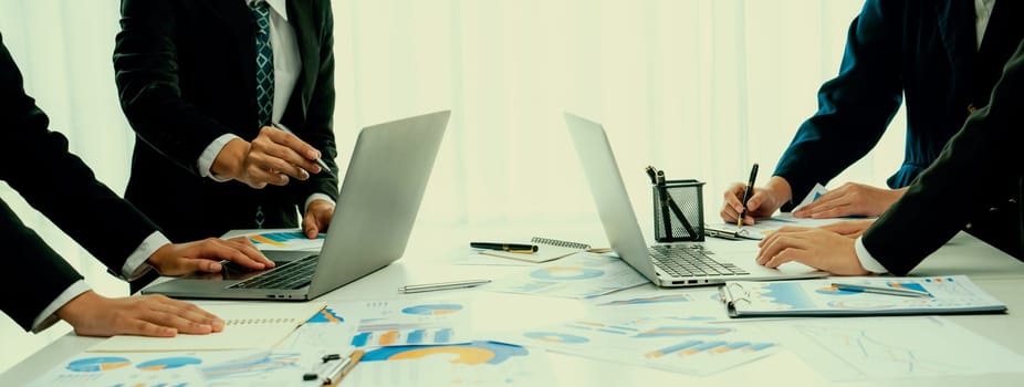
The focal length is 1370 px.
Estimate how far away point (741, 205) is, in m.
1.993
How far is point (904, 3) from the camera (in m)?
2.084
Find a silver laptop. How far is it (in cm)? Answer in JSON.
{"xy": [353, 221], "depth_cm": 157.5}
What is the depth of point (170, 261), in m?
1.666
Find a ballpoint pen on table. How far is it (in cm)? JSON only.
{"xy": [441, 285], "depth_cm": 159.8}
